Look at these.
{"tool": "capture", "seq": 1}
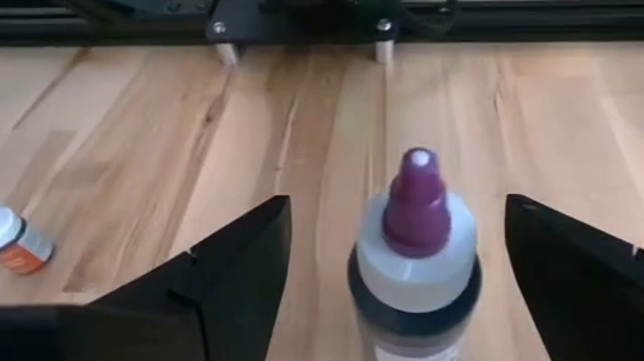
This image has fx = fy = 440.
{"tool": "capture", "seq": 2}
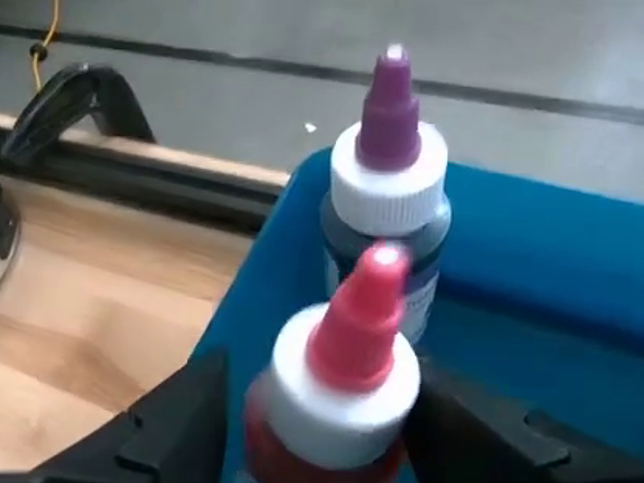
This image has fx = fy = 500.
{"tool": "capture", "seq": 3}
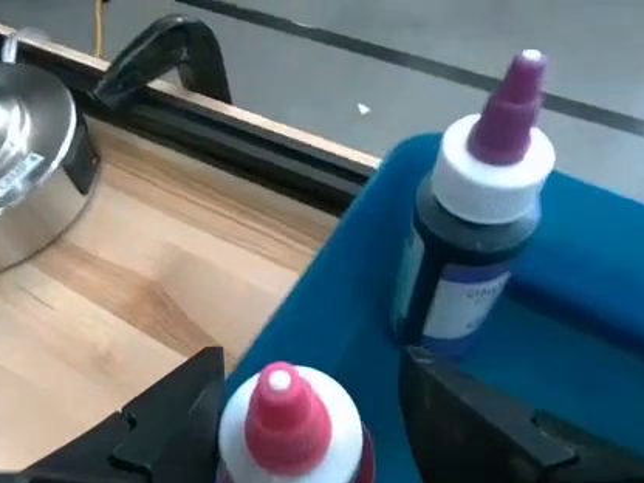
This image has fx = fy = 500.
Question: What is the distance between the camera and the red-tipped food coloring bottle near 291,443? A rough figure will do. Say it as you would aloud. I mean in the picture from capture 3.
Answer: eight centimetres

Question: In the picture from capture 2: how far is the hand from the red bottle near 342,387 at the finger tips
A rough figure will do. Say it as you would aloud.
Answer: three centimetres

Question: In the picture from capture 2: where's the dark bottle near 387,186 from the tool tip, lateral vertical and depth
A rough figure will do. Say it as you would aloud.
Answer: two centimetres right, then four centimetres up, then two centimetres forward

